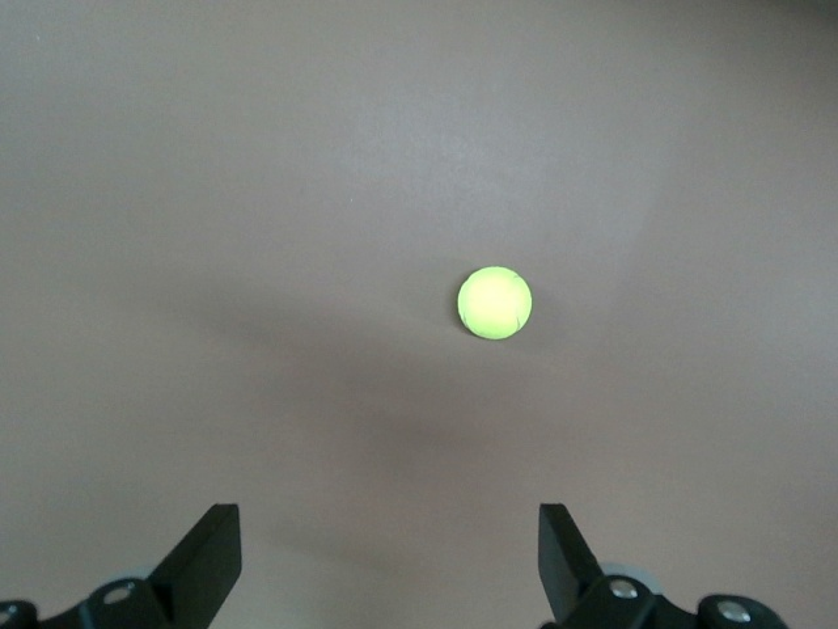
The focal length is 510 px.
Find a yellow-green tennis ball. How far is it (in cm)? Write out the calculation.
Pixel: (492, 300)
Edges: (458, 302), (530, 302)
Span in the image = 530 − 458 = 72 px
True span ≈ 6.4 cm
Distance from the camera = focal length × true span / span in the image = 510 × 6.4 / 72 = 45.3 cm
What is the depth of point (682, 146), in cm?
48.1
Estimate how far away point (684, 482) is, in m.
0.535
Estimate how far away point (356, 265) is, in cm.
49.2
